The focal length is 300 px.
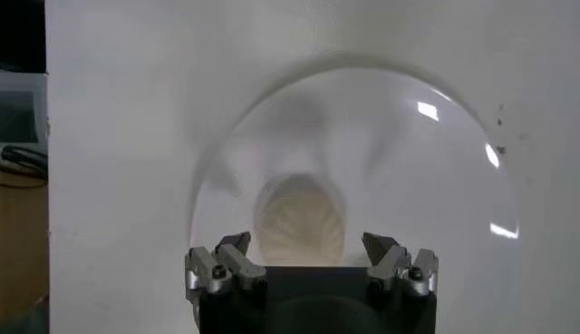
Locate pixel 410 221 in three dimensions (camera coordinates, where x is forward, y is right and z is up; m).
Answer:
(0.288, 0.114, -0.052)

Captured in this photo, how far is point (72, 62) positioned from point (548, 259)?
0.499m

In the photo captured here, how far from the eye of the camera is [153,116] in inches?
10.20

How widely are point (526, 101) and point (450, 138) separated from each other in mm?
101

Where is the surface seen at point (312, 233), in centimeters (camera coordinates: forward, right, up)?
(27.2, 1.7, -6.0)

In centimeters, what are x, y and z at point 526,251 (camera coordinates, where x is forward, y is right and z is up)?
(30.8, 24.4, -8.7)

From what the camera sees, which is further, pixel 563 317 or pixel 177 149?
pixel 563 317

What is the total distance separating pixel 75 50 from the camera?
9.89 inches

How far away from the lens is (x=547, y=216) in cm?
31.2

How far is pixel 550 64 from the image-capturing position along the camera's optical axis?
311 millimetres

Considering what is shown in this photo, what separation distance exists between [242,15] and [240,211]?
0.177 m

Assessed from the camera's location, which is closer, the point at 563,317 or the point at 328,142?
the point at 328,142

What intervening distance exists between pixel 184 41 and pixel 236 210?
15.6 cm

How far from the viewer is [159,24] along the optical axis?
0.259m

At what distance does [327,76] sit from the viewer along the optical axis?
0.274 m

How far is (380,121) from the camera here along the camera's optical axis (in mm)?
279

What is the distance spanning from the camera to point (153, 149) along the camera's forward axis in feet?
0.850

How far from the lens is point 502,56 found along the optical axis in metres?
0.303

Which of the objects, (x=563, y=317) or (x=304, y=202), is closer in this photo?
(x=304, y=202)

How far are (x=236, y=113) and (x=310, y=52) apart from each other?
89mm

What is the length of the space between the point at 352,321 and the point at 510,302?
28.2 centimetres
